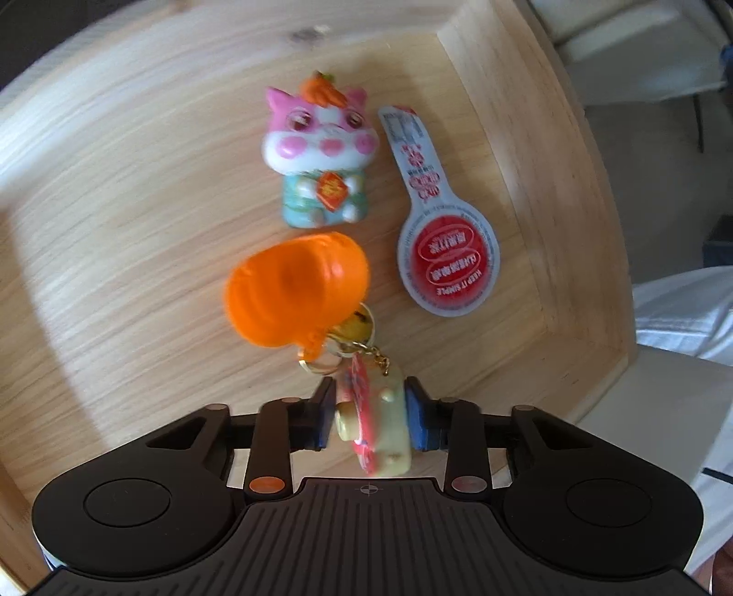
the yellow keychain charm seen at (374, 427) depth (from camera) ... 4.7 inches
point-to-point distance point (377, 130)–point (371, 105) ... 0.6 inches
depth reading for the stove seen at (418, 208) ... not visible
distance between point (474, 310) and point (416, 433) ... 3.9 inches
